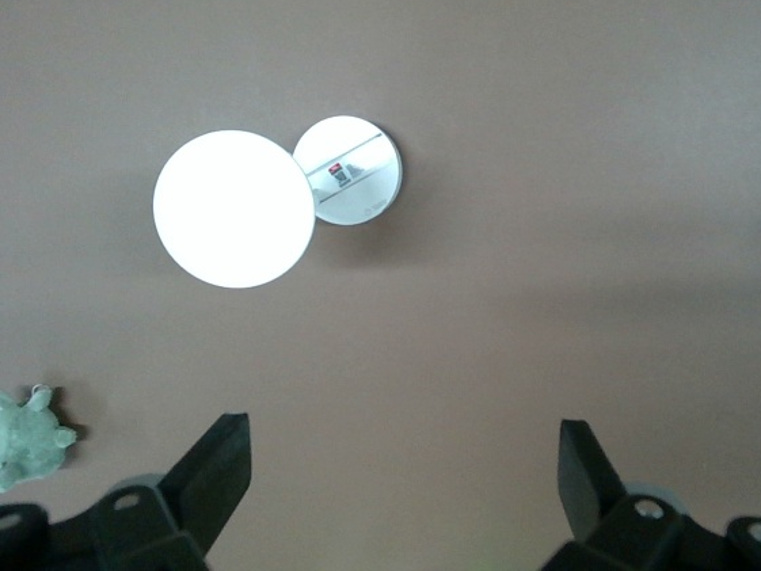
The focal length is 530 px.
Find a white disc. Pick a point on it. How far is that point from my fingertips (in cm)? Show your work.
Where the fingertips would meet: pixel (405, 450), depth ≈ 16.4 cm
White disc: pixel (233, 198), depth ≈ 39.0 cm
Forward = object depth − fingertip depth = 39.0 − 16.4 = 22.6 cm
Right of the fingertips ≈ -14.2 cm
Down from the fingertips ≈ -10.1 cm
Total distance = √(forward² + right² + down²) = √(22.6² + (-14.2)² + (-10.1)²) = 28.5 cm
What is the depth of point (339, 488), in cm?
66.7
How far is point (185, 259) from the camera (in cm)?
39.1
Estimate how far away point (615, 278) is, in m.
0.61
